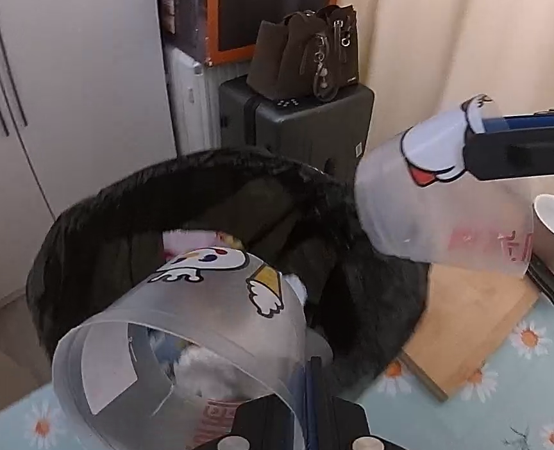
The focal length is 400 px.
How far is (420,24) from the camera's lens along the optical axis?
34.93 inches

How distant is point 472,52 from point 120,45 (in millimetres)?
963

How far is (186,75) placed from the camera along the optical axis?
113.1cm

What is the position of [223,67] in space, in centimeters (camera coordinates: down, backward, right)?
(-46.0, -108.1, -15.7)

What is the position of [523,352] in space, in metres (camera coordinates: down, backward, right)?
(0.147, -0.393, 0.299)

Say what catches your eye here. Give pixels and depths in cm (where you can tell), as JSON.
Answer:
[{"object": "clear plastic cup", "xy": [183, 349]}, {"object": "black-lined trash bin", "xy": [93, 233], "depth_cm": 29.7}]

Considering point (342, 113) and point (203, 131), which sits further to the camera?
point (203, 131)

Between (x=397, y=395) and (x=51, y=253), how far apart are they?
342mm

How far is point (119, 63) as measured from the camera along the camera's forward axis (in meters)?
1.07

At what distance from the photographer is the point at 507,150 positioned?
130 millimetres

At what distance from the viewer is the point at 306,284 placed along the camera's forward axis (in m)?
0.38

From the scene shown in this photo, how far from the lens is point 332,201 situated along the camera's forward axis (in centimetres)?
29.5

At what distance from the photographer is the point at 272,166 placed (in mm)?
328

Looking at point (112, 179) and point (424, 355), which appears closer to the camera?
point (424, 355)

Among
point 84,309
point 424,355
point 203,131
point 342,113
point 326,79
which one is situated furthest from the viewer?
point 203,131

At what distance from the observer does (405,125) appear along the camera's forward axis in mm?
1087

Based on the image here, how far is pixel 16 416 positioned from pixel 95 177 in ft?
3.46

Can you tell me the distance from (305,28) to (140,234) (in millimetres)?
717
